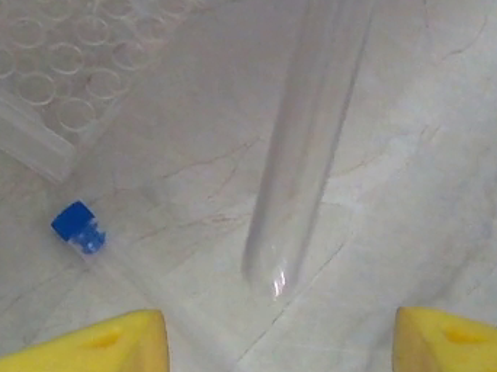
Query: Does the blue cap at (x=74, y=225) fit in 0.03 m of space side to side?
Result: yes
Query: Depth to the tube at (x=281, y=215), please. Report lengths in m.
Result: Close to 0.283 m.
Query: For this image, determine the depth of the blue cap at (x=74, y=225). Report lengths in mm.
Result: The depth is 233 mm.
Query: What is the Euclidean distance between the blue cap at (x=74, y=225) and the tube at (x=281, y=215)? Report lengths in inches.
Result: ~3.9 in
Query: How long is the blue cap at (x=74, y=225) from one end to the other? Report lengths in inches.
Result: close to 0.8 in
